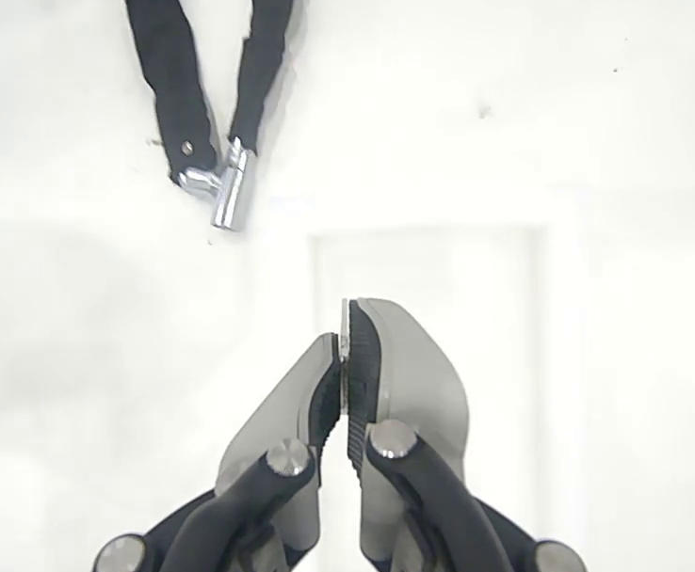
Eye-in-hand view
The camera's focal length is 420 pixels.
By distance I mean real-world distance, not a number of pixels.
distance from pixel x=194, y=209 to pixel x=83, y=558?
Approx. 26.1 centimeters
Tell me the distance between the camera and pixel x=83, y=558.
Approx. 28.7 centimeters
Q: distance between pixel x=71, y=516 and pixel x=442, y=39?
Approx. 41.5 centimeters
From the camera, how far is pixel x=194, y=209?
Approx. 29.8 centimeters
